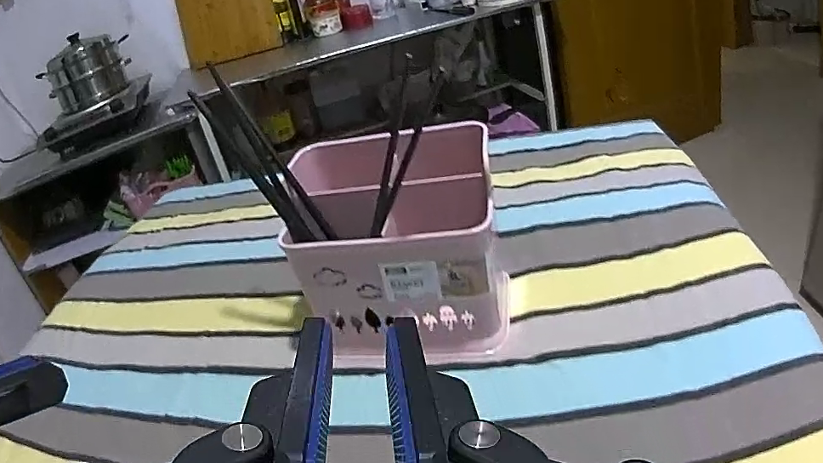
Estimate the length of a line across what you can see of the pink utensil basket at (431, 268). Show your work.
Real size ≈ 13.9 cm
Edge pixels: (291, 263), (495, 236)
Size in pixels = √((495 − 291)² + (263 − 236)²) = 206 px
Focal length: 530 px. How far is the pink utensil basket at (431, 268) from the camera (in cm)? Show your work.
Depth = focal length × real size ÷ size in pixels = 530 × 13.9 ÷ 206 = 35.8 cm
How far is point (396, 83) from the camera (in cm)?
172.9
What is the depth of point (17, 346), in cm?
128.4
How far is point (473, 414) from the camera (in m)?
0.088
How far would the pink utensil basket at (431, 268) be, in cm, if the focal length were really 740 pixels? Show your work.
Depth = focal length × real size ÷ size in pixels = 740 × 13.9 ÷ 206 = 49.9 cm
